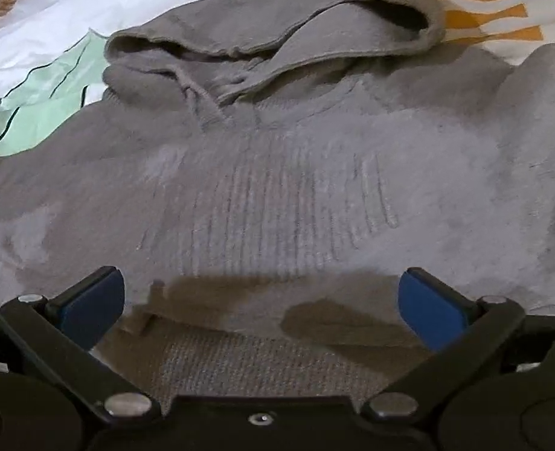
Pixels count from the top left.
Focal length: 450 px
<question>What is the true 3D distance from pixel column 63, row 348 to pixel column 491, row 245?
(1) 10.2 cm (2) 14.8 cm (3) 31.3 cm (4) 21.5 cm</question>
<answer>2</answer>
<question>How much distance separates the camera from pixel column 148, row 156?
(1) 12.8 cm (2) 26.5 cm</question>
<answer>2</answer>
<question>Which is nearest the camera out of pixel column 487, row 305 and pixel column 304, row 364?
(1) pixel column 487, row 305 (2) pixel column 304, row 364</question>
<answer>1</answer>
